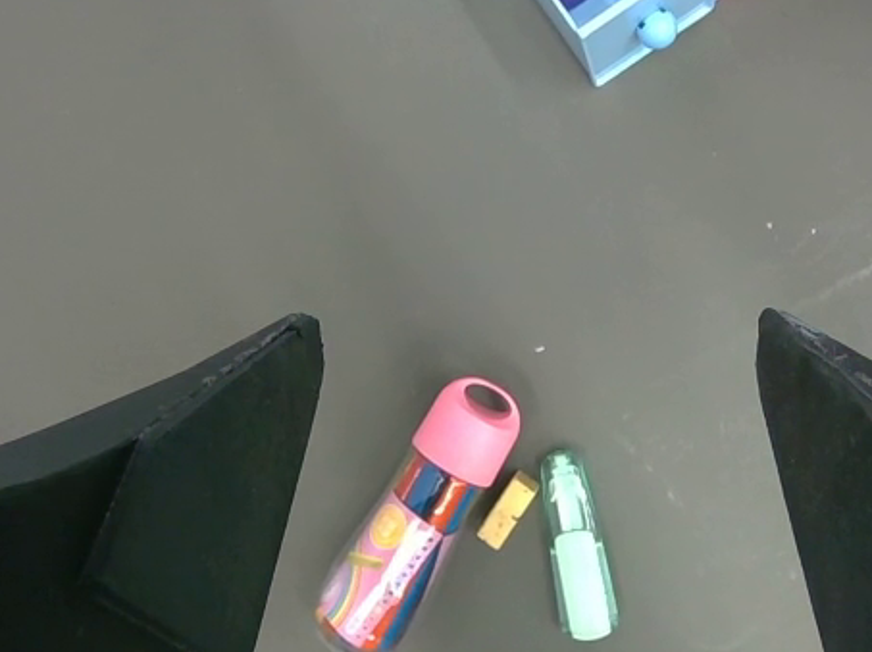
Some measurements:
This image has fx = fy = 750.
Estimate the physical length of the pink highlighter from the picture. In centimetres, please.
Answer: Around 13.4 cm long.
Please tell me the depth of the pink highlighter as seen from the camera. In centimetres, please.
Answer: Maybe 33.6 cm.
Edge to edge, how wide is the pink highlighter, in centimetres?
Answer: Something like 3.7 cm.
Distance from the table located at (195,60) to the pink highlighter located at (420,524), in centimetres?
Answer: ~28.3 cm
